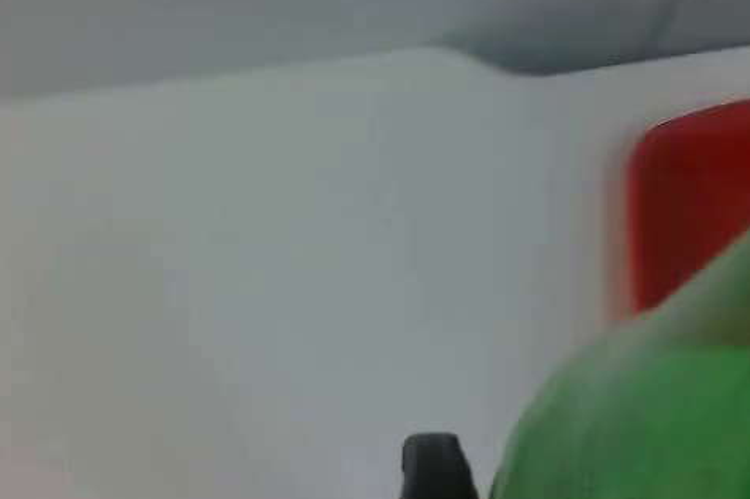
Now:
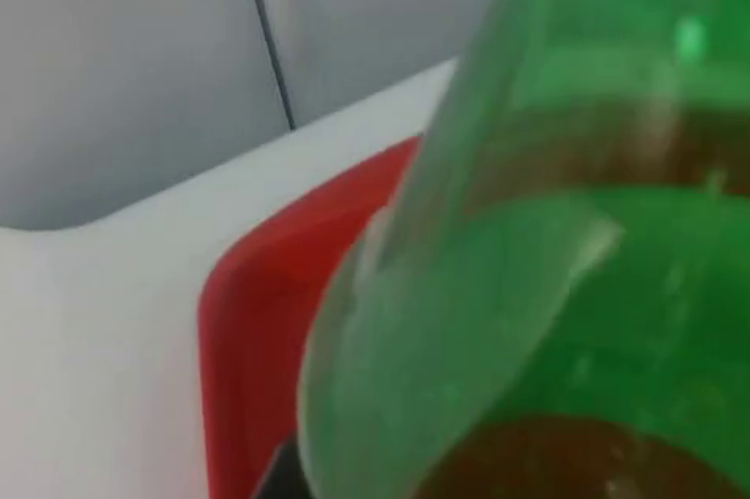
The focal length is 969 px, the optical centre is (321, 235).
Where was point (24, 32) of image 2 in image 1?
out of view
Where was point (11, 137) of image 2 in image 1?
[514, 6]
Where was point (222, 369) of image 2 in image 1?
[644, 202]
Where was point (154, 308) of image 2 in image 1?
[580, 148]
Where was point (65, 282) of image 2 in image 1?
[521, 113]
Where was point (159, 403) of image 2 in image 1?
[584, 208]
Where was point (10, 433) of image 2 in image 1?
[490, 197]
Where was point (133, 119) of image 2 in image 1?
[577, 16]
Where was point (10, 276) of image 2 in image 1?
[483, 97]
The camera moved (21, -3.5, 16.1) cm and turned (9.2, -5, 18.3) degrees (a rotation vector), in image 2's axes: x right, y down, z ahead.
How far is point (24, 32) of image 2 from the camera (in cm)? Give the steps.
Match in image 1: out of view, so can't triangulate
Estimated depth ≈ 29.7 cm
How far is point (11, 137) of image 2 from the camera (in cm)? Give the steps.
Match in image 1: (514, 6)
Lens distortion: small
Without the rotation = (514, 6) rotated by (-9.2, 5, -18.3) degrees = (538, 99)
Disparity in x = 538 - 11 = 527 px
Pixels from centre = 538 - 321 = 217 px
Depth = (focal length × move right - pixels from centre × move ahead) / disparity = (969 × 21 - 217 × 16.1) / 527 = (20349 - 3493.7) / 527 = 16855.3 / 527 = 32.0 cm
